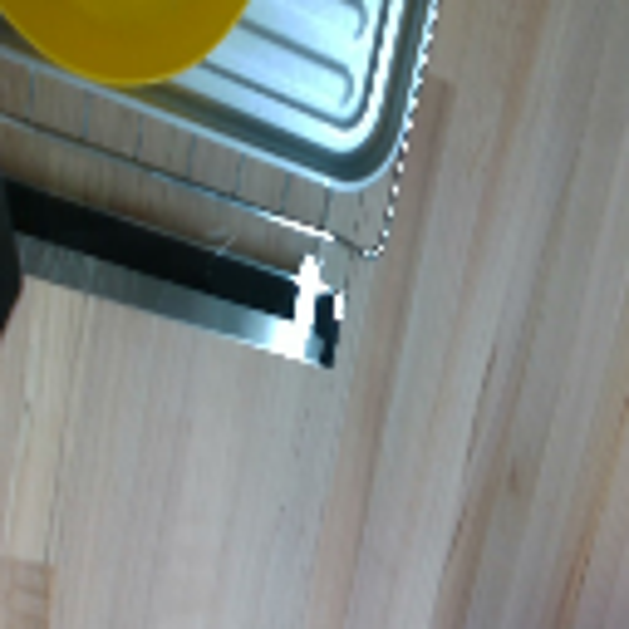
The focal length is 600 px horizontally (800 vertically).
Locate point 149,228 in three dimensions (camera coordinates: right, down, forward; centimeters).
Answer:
(-9.0, -3.4, 33.1)

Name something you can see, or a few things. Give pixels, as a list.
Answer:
- yellow dish (125, 31)
- baking sheet (307, 100)

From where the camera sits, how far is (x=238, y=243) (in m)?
0.348

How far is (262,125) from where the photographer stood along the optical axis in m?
0.321

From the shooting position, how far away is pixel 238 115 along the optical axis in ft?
1.041

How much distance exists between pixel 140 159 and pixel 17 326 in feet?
0.314

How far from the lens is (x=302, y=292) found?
1.178 feet

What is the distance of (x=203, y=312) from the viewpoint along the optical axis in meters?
0.343

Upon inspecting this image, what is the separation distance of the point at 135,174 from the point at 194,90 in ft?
0.157

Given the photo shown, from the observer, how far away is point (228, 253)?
347mm

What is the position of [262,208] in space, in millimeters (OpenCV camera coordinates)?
(-30, -45, 346)

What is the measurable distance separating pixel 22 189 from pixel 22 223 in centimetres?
1.3

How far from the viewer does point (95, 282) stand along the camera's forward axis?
0.328 m

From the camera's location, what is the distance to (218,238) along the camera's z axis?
344 mm
